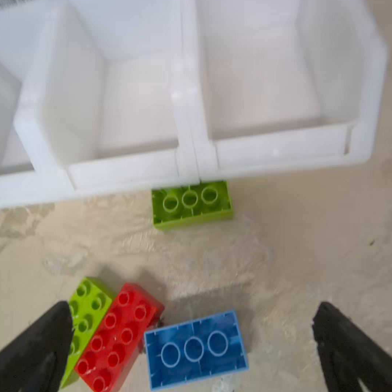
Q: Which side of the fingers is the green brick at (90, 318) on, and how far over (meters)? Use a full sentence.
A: The left/right gap between the gripper fingers and the green brick at (90, 318) measures 0.075 meters left.
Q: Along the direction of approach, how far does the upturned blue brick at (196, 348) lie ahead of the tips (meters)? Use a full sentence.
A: Along the gripper's pointing direction, the upturned blue brick at (196, 348) lies ahead of the fingertips by 0.039 meters.
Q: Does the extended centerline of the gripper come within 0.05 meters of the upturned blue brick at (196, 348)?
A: Nope.
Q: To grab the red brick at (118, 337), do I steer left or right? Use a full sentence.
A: Measured against the claw, the red brick at (118, 337) lies left.
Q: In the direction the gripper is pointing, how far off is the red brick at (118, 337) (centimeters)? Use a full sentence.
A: The approach-axis offset between the TCP and the red brick at (118, 337) is 5.0 centimeters.
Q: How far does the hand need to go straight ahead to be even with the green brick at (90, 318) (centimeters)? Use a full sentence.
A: In the gripper's forward direction, the gap from the tips to the green brick at (90, 318) measures 6.0 centimeters.
